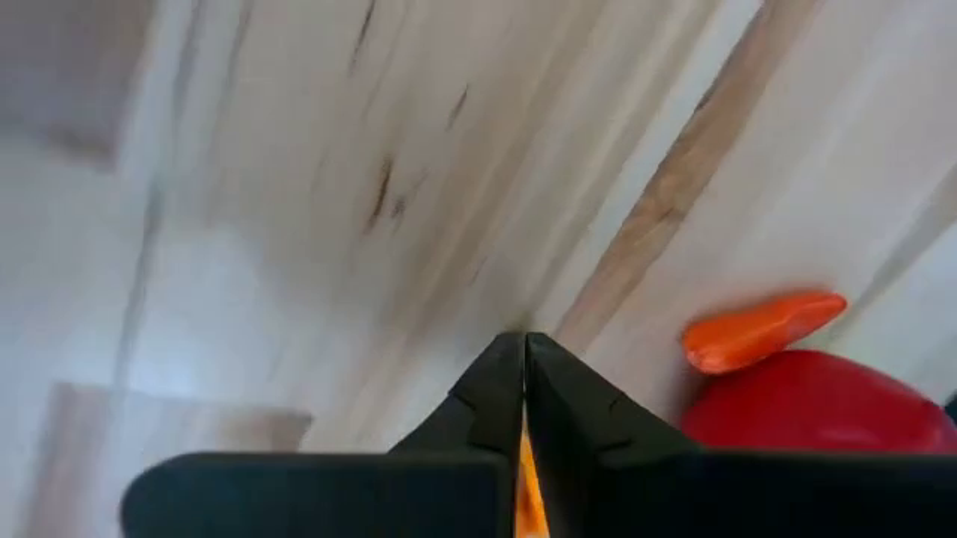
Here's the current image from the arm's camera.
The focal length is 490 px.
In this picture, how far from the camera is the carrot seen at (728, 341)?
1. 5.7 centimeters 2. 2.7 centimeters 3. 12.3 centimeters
3

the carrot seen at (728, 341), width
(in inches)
0.5 inches

